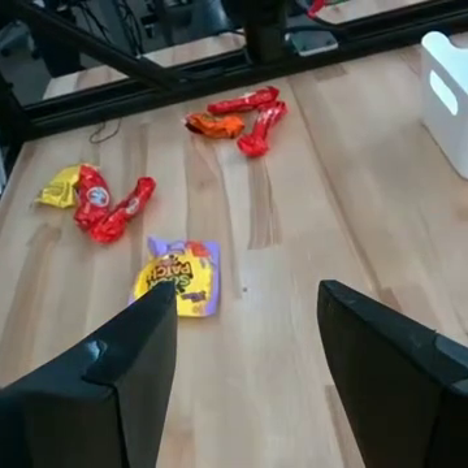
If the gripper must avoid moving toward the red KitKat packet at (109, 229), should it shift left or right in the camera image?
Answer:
Right
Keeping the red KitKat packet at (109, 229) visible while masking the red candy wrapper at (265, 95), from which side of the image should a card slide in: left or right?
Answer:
Right
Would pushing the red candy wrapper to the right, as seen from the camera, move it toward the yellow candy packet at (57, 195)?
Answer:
No
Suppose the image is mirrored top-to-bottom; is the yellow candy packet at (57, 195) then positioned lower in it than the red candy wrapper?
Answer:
No
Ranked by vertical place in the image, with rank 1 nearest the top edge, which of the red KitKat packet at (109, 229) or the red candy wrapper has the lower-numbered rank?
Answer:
The red candy wrapper
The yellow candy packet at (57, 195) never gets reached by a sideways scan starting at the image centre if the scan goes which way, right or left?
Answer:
Right
